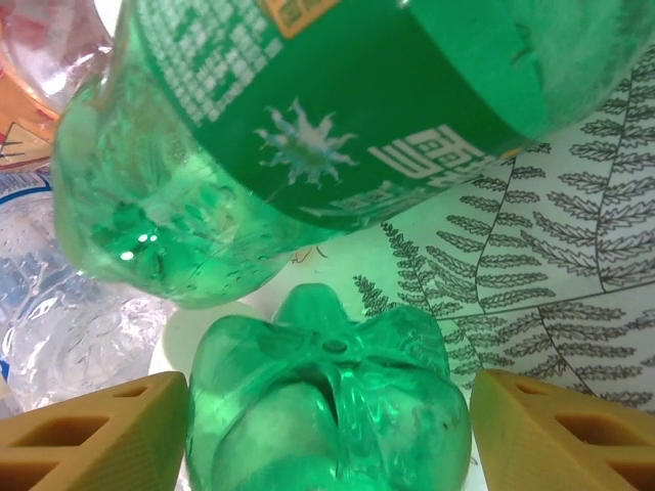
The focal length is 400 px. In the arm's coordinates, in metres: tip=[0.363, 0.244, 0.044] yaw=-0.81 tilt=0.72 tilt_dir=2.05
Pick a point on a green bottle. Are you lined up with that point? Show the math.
Green bottle: at (312, 399)
Spot straight below the gripper: (331, 391)
Offset right in the picture ≈ 0.011 m, after correcting for the viewing angle (in raw pixels, the point is left of the landing spot)
Offset up in the picture ≈ 0.013 m
Picture right, in the arm's axes = (cos(yaw), sin(yaw)) = (cos(-0.81), sin(-0.81)) = (0.689, -0.724)
Picture up, in the arm's axes = (-sin(yaw), cos(yaw)) = (0.724, 0.689)
Move = offset right · picture right + offset up · picture up = 0.011 · (0.689, -0.724) + 0.013 · (0.724, 0.689) = (0.017, 0.001) m
Target = tip + move = (0.363, 0.244) + (0.017, 0.001) = (0.380, 0.245) m
Length of the move = √(0.017² + 0.001²) = 0.017 m
Lined up (within 0.02 m)? 0.017 < 0.02, so yes
